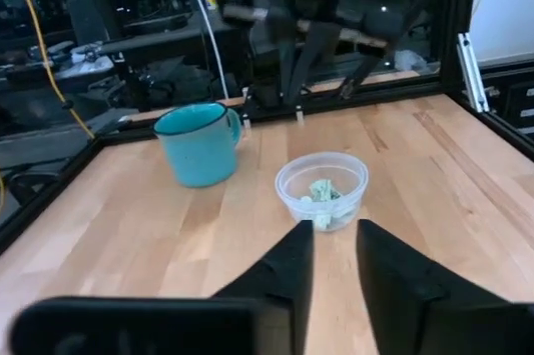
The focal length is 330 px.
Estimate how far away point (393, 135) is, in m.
0.54
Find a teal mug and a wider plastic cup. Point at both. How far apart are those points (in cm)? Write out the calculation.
Teal mug: pixel (200, 144), depth ≈ 44.8 cm
Wider plastic cup: pixel (322, 191), depth ≈ 39.6 cm
Offset across the image ≈ 17.5 cm
Depth offset = 44.8 − 39.6 = 5.2 cm
Straight-line distance = √(offset across the image² + depth offset²) = √(17.5² + 5.2²) = 18.3 cm
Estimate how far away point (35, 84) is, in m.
1.67
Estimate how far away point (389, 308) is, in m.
0.07
